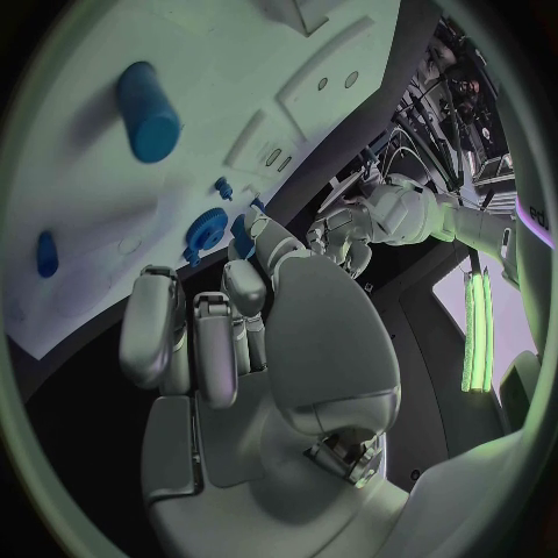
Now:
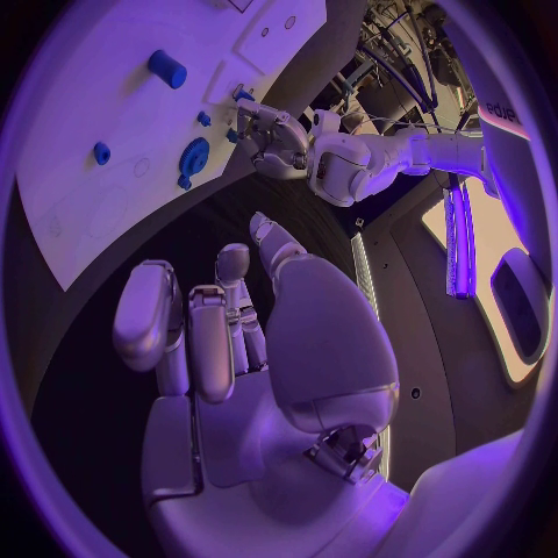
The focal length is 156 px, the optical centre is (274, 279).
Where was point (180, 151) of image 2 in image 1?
[189, 221]
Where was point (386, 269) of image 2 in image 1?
[393, 339]
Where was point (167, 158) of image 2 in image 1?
[170, 231]
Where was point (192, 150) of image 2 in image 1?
[205, 223]
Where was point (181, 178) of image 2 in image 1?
[188, 251]
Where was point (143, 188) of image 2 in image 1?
[135, 264]
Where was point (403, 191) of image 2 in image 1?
[417, 257]
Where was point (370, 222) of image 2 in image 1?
[379, 288]
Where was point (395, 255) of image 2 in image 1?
[403, 325]
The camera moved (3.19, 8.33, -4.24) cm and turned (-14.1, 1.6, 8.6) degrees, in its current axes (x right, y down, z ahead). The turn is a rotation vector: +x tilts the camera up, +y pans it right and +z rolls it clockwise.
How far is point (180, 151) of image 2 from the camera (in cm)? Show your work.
Same point in image 1: (189, 221)
Lens distortion: too large to triangulate
Depth by eye ≈ 18.5 cm
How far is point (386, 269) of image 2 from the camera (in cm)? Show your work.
Same point in image 1: (393, 339)
Lens distortion: too large to triangulate
Depth by eye ≈ 173.0 cm
